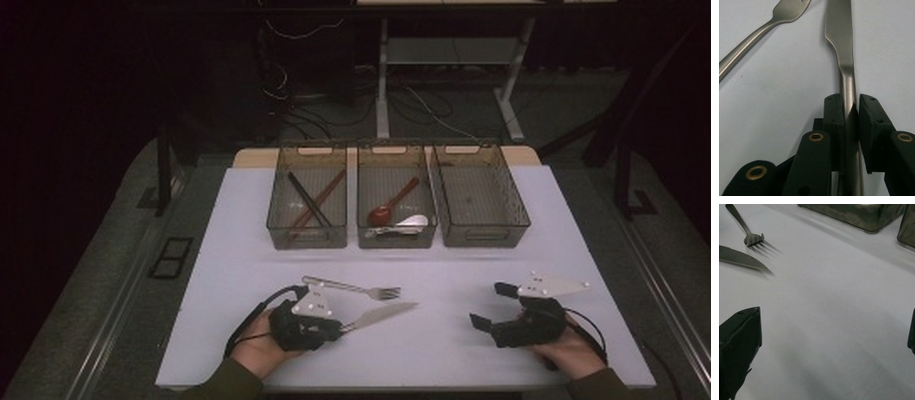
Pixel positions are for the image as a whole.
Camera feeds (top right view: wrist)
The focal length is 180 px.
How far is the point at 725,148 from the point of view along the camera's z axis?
0.359 feet

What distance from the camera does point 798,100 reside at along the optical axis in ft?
0.387

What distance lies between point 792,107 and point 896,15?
114 mm

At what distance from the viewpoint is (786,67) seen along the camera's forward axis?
12.8cm

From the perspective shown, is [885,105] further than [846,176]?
Yes

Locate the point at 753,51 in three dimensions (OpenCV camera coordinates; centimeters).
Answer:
(-4.6, -3.4, 13.4)

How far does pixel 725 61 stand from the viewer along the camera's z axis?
130 mm

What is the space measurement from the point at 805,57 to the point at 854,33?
0.043 meters

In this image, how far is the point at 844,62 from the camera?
0.111 m

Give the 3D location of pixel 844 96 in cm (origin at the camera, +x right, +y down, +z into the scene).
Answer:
(1.6, -0.1, 9.9)

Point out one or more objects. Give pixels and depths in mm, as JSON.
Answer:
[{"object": "knife", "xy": [841, 40], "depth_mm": 117}]

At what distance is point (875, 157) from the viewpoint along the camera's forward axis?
7.1 centimetres

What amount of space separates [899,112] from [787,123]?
0.238ft

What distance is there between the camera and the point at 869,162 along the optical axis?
7.3 centimetres

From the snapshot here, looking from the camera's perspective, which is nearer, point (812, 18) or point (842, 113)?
point (842, 113)

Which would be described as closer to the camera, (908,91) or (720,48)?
(908,91)

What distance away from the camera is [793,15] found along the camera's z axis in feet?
0.472

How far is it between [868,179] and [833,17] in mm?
108
